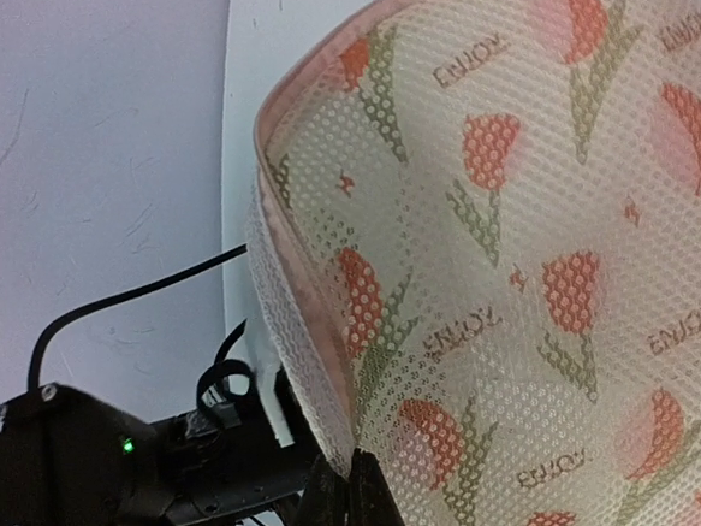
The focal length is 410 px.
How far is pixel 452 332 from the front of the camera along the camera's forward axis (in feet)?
0.498

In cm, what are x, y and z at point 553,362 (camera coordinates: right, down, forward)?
(8.3, 4.1, 15.2)

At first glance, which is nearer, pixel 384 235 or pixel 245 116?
pixel 384 235

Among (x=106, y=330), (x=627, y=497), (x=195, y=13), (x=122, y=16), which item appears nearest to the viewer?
(x=627, y=497)

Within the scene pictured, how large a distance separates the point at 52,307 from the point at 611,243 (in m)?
0.560

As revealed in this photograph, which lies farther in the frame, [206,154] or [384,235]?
[206,154]

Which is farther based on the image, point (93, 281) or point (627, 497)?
point (93, 281)

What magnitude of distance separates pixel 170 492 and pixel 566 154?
0.214 metres

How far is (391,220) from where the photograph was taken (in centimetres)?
15.8

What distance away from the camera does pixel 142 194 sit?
466 mm

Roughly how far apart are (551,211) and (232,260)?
0.428 meters

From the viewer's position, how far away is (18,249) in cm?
38.5

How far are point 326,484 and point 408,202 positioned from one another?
111 millimetres

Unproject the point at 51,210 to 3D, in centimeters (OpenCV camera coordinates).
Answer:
(-35.6, -6.3, 40.1)

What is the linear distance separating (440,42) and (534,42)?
4.1 cm

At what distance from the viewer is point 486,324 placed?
0.153 metres

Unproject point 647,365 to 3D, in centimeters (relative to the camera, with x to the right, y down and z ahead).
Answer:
(12.4, 4.3, 13.9)

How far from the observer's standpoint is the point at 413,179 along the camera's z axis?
16.0 centimetres

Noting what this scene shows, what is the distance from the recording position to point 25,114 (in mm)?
352

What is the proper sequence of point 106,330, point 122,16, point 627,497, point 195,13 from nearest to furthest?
point 627,497
point 122,16
point 195,13
point 106,330

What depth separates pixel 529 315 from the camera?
15.4 cm

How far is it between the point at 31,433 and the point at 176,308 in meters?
0.451

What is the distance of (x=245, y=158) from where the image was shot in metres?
0.440
